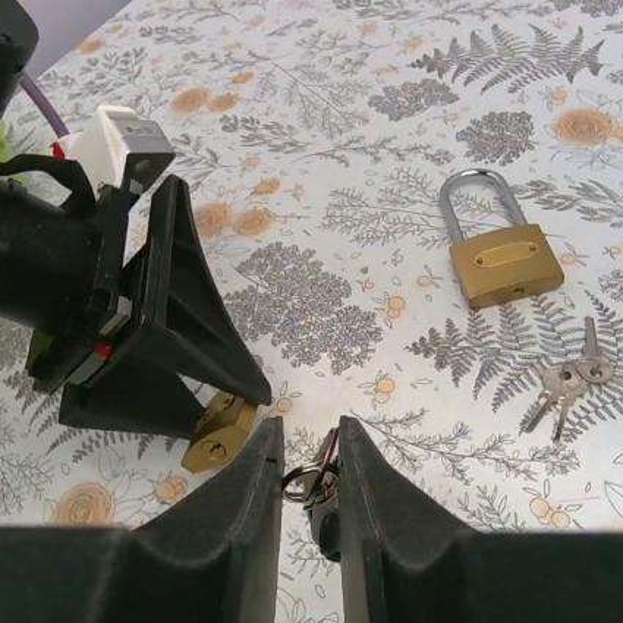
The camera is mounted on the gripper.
Give your best guess for how wide the brass padlock seen at <507, 264> is.
(A) 50 mm (B) 99 mm

(A) 50 mm

Measure the straight-line distance from the key seen at <562, 381> to the brass padlock seen at <507, 264>.
(A) 295 mm (B) 151 mm (C) 40 mm (D) 78 mm

(D) 78 mm

